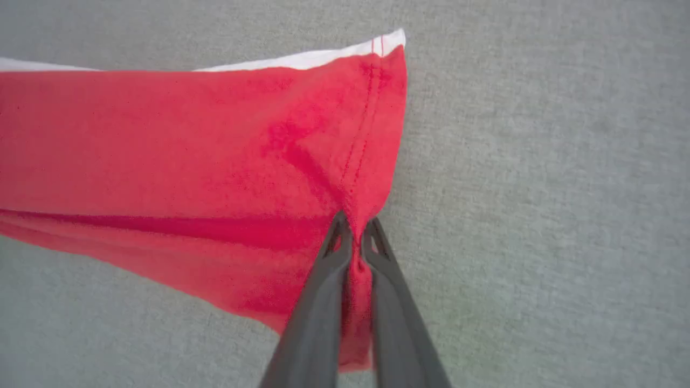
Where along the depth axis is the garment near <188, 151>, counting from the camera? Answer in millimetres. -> 153
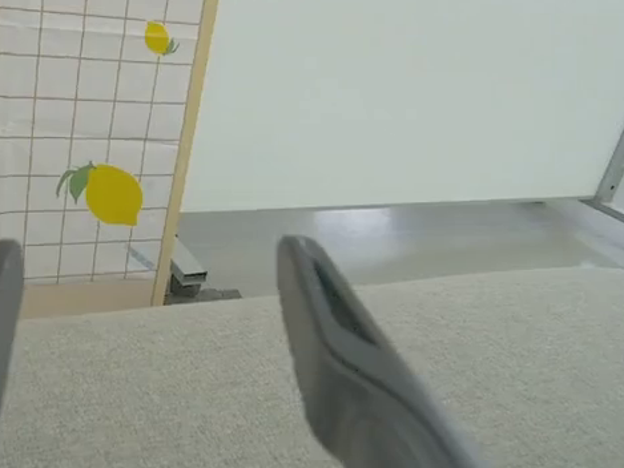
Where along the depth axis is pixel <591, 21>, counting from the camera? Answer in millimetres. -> 1400
